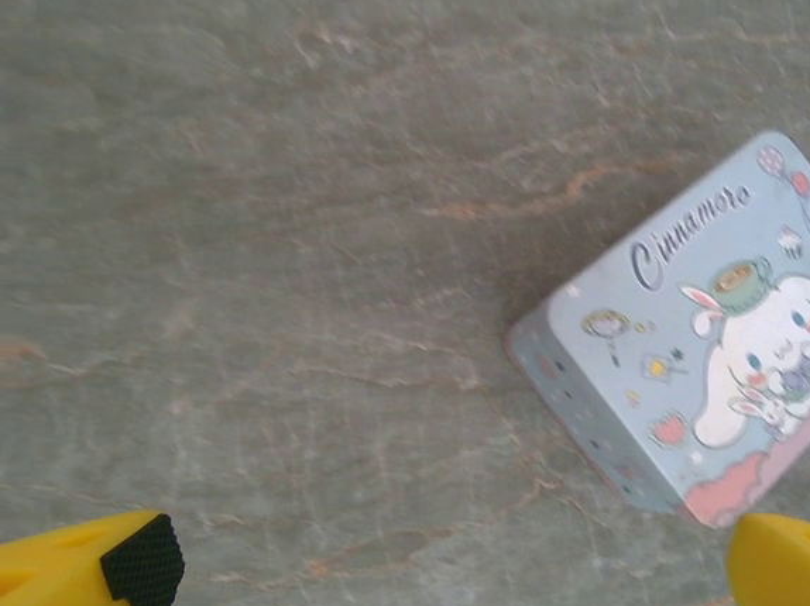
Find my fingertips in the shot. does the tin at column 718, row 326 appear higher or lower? Higher.
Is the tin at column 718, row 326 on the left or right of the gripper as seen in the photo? Right.
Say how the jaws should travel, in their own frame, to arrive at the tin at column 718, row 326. Right: 12.4 centimeters, then down: 3.7 centimeters, then forward: 16.6 centimeters.
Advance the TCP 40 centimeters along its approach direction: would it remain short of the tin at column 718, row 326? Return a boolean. False
